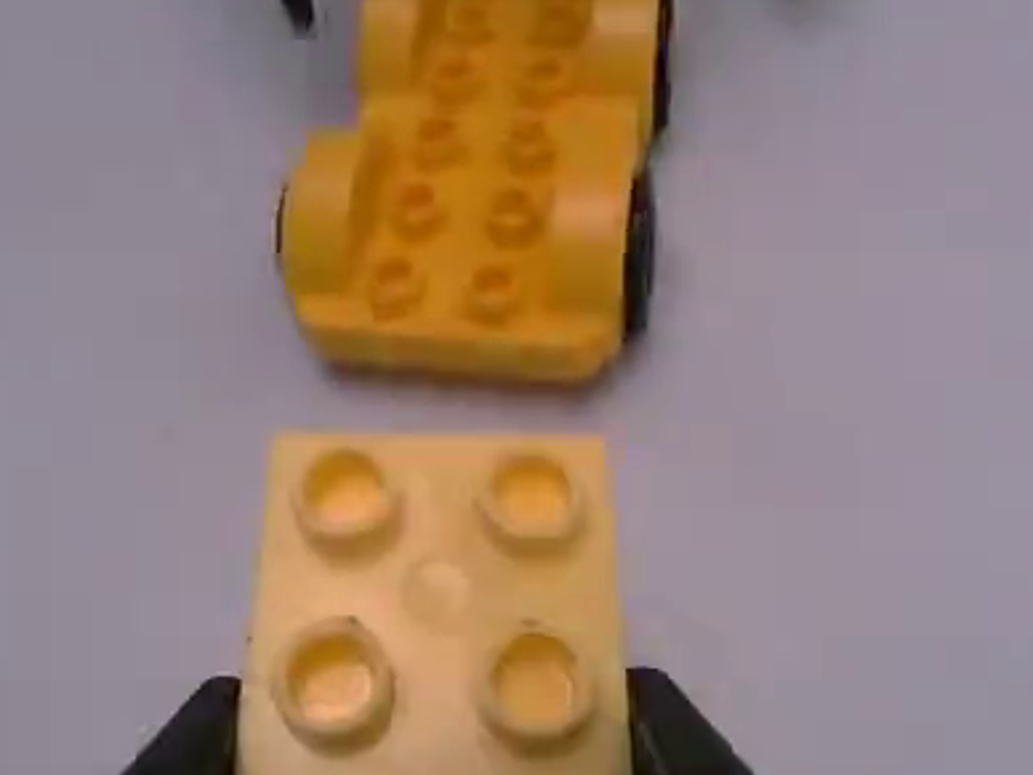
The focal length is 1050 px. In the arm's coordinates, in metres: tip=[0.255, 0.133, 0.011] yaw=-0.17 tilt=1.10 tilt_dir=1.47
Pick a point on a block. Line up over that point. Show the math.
Block: pixel (467, 233)
Going straight down, the gripper lands at: (445, 733)
Gap right in the picture: about -0.001 m
Gap up in the picture: about 0.092 m
Picture right, in the arm's axes = (cos(yaw), sin(yaw)) = (cos(-0.17), sin(-0.17)) = (0.986, -0.169)
Picture up, in the arm's axes = (-sin(yaw), cos(yaw)) = (0.169, 0.986)
Move = gap right * picture right + gap up * picture up = -0.001 * (0.986, -0.169) + 0.092 * (0.169, 0.986) = (0.015, 0.091) m
New position = tip + move = (0.255, 0.133) + (0.015, 0.091) = (0.270, 0.224) m
Distance to move = sqrt(0.015^2 + 0.091^2) = 0.092 m
Lined up before moving (within 0.02 m)? 0.092 >= 0.02, so no
